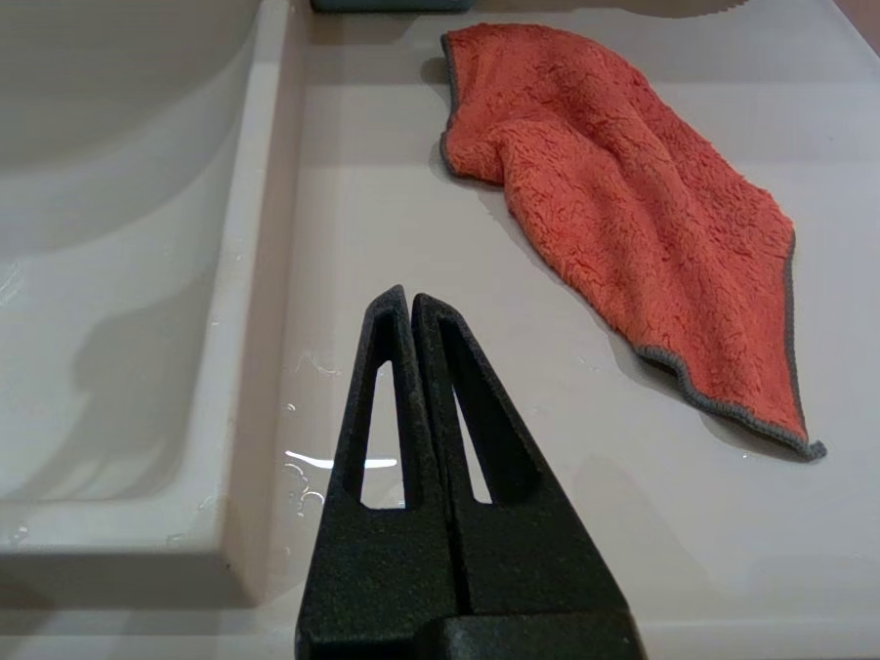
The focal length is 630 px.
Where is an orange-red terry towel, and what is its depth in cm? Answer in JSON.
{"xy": [655, 231], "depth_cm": 29.6}
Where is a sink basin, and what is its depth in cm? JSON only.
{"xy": [9, 417], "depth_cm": 30.9}
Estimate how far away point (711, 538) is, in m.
0.23
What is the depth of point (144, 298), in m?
0.33
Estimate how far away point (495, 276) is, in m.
0.30
